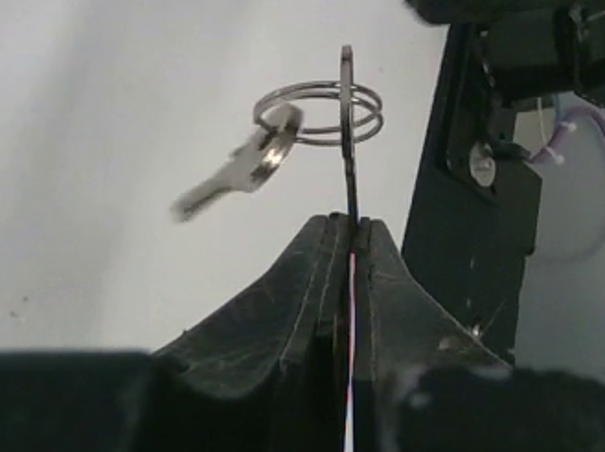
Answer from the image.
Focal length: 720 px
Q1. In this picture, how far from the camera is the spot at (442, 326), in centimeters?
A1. I'd say 8.8 cm.

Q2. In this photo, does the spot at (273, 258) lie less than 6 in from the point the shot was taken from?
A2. No

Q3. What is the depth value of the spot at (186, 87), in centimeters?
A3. It's roughly 30.8 cm from the lens.

